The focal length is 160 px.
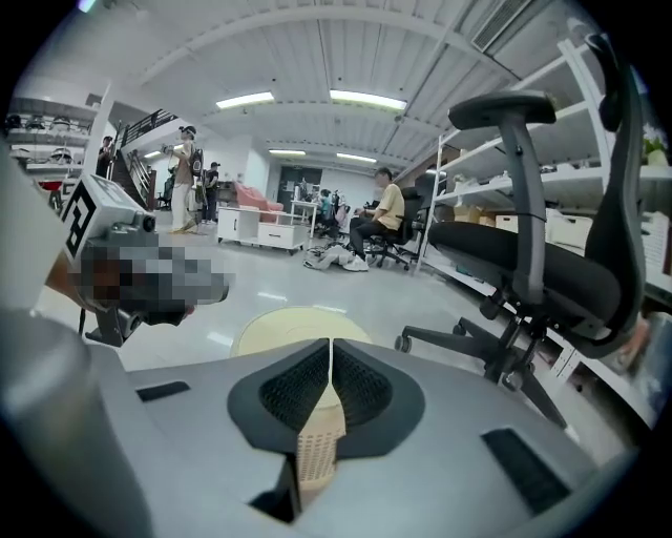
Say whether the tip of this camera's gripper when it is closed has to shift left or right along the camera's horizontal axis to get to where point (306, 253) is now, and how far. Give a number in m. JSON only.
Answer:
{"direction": "left", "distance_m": 0.327}

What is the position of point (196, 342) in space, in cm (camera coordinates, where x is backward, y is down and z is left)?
(-38.2, 25.0, 43.8)

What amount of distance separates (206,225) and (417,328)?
4.342m

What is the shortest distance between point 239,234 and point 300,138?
13.773ft

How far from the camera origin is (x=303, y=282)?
3.390 feet

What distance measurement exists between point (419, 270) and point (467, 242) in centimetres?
195.9

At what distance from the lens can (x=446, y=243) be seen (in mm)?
338

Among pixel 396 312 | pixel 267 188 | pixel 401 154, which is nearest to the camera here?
pixel 396 312

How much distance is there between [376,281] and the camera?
1295mm

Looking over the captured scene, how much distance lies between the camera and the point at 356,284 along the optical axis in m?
1.156

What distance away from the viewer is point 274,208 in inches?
95.33

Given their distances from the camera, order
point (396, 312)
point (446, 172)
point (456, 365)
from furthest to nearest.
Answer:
point (446, 172) → point (396, 312) → point (456, 365)

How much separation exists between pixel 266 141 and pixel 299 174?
64.18 inches

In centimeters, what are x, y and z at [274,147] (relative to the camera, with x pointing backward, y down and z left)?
(-437.6, -385.2, 196.4)

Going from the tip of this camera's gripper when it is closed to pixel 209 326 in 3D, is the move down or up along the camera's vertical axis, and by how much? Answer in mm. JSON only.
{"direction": "down", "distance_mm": 173}

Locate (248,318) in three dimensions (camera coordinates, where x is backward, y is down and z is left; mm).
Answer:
(-565, 218, 339)

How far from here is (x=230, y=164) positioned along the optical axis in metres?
3.837

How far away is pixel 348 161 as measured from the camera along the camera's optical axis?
15.662 ft

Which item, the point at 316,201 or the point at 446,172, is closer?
the point at 446,172

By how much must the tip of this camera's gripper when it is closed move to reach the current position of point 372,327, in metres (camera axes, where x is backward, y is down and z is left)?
(-0.551, 0.225, -0.175)

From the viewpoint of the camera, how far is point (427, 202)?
8.265 feet

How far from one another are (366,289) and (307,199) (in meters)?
2.887

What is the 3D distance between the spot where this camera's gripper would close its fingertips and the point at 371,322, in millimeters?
654

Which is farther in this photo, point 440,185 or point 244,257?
point 440,185

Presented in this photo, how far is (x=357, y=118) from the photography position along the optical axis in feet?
9.034

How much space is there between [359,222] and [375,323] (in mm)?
1471

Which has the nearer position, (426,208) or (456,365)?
(456,365)
